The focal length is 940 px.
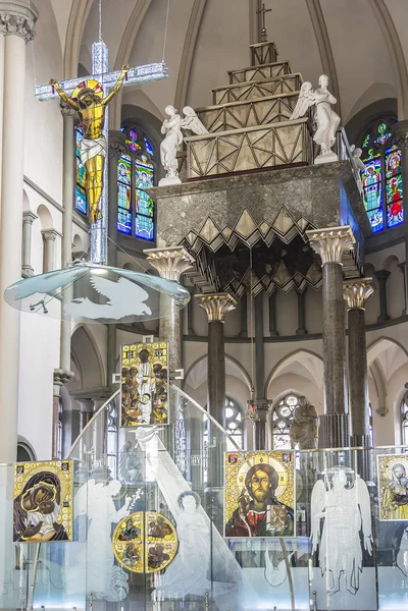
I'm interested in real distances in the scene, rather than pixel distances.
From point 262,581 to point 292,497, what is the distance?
1102 mm

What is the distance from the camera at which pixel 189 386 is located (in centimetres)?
2731

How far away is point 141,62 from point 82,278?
47.9 ft

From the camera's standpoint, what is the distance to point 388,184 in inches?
997

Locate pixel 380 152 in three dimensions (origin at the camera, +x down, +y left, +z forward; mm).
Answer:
(-4165, -4801, 25578)

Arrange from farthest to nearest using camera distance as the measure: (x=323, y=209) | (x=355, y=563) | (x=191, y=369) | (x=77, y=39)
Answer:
(x=191, y=369)
(x=77, y=39)
(x=323, y=209)
(x=355, y=563)

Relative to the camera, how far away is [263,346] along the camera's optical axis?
26.6m

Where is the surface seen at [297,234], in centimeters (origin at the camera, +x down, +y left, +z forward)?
(-133, -176, 1773)

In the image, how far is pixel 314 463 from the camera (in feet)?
37.4

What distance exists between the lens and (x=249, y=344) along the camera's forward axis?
87.9ft

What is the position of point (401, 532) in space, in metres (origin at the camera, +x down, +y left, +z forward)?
(2.59, -2.25, 10.76)

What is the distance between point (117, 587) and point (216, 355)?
9518 millimetres

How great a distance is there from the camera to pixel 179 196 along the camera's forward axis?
59.5ft

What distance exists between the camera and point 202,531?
1181cm

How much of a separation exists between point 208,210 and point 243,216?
0.73 metres

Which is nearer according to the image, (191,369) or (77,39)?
(77,39)

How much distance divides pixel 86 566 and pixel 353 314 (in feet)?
33.4

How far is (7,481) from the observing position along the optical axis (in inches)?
497

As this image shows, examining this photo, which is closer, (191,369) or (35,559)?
(35,559)

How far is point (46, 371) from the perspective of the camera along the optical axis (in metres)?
19.9

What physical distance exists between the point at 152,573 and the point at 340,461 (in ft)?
8.98

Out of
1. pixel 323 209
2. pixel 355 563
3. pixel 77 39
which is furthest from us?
pixel 77 39

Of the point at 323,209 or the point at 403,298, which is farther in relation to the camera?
the point at 403,298
